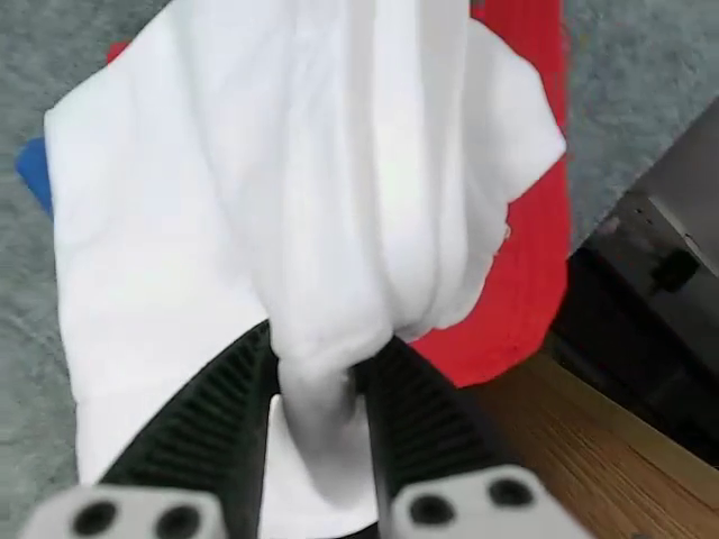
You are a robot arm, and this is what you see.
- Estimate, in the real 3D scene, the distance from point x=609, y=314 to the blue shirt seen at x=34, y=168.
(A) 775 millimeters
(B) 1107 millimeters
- (B)
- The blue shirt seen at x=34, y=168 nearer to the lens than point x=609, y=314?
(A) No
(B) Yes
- (B)
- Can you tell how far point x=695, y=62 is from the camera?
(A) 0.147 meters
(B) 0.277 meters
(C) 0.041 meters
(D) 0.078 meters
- (B)
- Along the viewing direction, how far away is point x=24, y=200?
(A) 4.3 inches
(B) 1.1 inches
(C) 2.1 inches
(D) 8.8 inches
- (D)
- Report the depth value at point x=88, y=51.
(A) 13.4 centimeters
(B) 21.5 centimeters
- (B)
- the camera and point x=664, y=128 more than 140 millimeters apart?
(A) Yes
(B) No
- (A)
